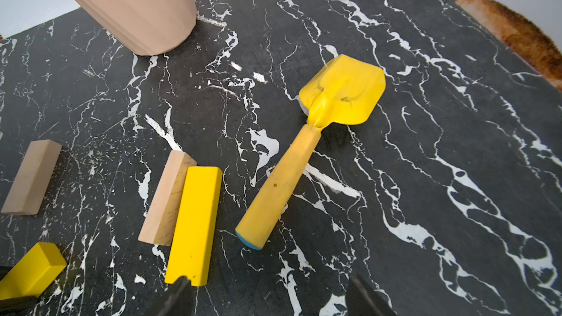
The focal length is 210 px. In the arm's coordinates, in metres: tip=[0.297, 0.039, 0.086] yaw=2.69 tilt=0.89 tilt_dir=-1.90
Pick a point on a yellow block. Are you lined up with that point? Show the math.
Yellow block: at (194, 225)
Where the gripper would land if lowered vertically: (286, 277)
Gap right in the picture ≈ -0.074 m
Gap up in the picture ≈ 0.035 m
Picture right, in the arm's axes = (cos(yaw), sin(yaw)) = (cos(2.69), sin(2.69)) = (-0.900, 0.436)
Picture up, in the arm's axes = (-sin(yaw), cos(yaw)) = (-0.436, -0.900)
Move = gap right × picture right + gap up × picture up = -0.074 × (-0.900, 0.436) + 0.035 × (-0.436, -0.900) = (0.051, -0.064) m
Goal = tip + move = (0.297, 0.039) + (0.051, -0.064) = (0.348, -0.025) m
Distance to move = √(0.051² + (-0.064)²) = 0.082 m
Lined up (within 0.02 m)? 0.082 ≥ 0.02, so no
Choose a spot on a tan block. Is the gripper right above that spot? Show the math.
Tan block: at (168, 198)
Where the gripper would land if lowered vertically: (286, 277)
Gap right in the picture ≈ -0.095 m
Gap up in the picture ≈ 0.055 m
Picture right, in the arm's axes = (cos(yaw), sin(yaw)) = (cos(2.69), sin(2.69)) = (-0.900, 0.436)
Picture up, in the arm's axes = (-sin(yaw), cos(yaw)) = (-0.436, -0.900)
Move = gap right × picture right + gap up × picture up = -0.095 × (-0.900, 0.436) + 0.055 × (-0.436, -0.900) = (0.062, -0.091) m
Goal = tip + move = (0.297, 0.039) + (0.062, -0.091) = (0.359, -0.052) m
Distance to move = √(0.062² + (-0.091)²) = 0.110 m
Lined up (within 0.02 m)? 0.110 ≥ 0.02, so no
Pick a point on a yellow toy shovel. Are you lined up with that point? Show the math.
Yellow toy shovel: at (307, 148)
Where the gripper would land if lowered vertically: (286, 277)
Gap right in the picture ≈ 0.022 m
Gap up in the picture ≈ 0.088 m
Picture right, in the arm's axes = (cos(yaw), sin(yaw)) = (cos(2.69), sin(2.69)) = (-0.900, 0.436)
Picture up, in the arm's axes = (-sin(yaw), cos(yaw)) = (-0.436, -0.900)
Move = gap right × picture right + gap up × picture up = 0.022 × (-0.900, 0.436) + 0.088 × (-0.436, -0.900) = (-0.058, -0.070) m
Goal = tip + move = (0.297, 0.039) + (-0.058, -0.070) = (0.239, -0.031) m
Distance to move = √((-0.058)² + (-0.070)²) = 0.091 m
Lined up (within 0.02 m)? 0.091 ≥ 0.02, so no
